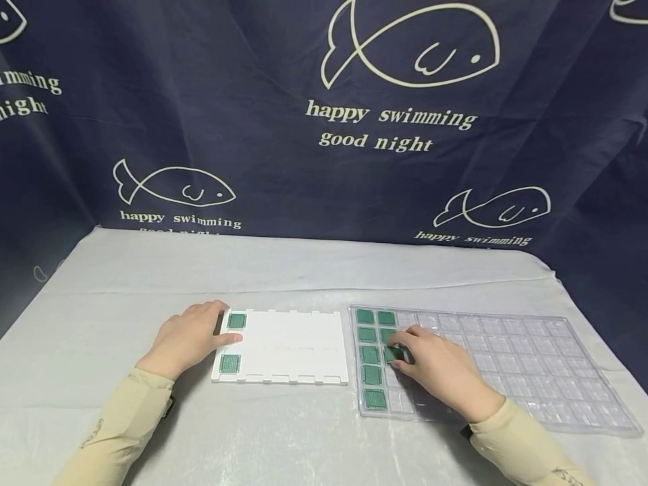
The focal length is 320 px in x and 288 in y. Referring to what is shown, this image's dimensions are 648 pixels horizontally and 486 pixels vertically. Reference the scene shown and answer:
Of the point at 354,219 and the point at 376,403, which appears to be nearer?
the point at 376,403

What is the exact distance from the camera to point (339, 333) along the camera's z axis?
1.746 ft

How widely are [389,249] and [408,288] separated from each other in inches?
4.49

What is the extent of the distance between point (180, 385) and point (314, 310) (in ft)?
0.791

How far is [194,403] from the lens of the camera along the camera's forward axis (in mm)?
427

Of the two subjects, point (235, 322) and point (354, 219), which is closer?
point (235, 322)

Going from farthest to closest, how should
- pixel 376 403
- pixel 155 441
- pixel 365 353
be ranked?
1. pixel 365 353
2. pixel 376 403
3. pixel 155 441

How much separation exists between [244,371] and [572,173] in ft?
2.267

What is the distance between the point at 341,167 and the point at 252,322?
331 mm

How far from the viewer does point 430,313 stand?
59.5cm

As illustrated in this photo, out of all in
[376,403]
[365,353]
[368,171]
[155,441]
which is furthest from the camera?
[368,171]

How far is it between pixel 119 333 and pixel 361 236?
0.496m

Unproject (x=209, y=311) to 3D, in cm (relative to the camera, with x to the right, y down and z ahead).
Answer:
(-17.2, 11.4, 46.4)

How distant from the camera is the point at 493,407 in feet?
1.214

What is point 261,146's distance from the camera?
527 millimetres

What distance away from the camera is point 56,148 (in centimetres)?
53.1

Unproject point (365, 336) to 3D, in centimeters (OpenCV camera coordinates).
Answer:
(6.8, 17.5, 54.1)

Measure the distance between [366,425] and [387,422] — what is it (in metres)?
0.031

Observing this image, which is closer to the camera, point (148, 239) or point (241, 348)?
point (241, 348)

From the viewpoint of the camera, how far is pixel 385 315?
58.0 centimetres

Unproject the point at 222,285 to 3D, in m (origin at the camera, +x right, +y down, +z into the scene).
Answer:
(-0.192, 0.089, 0.584)

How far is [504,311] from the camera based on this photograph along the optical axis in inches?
24.37

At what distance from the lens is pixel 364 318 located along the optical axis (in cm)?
57.0
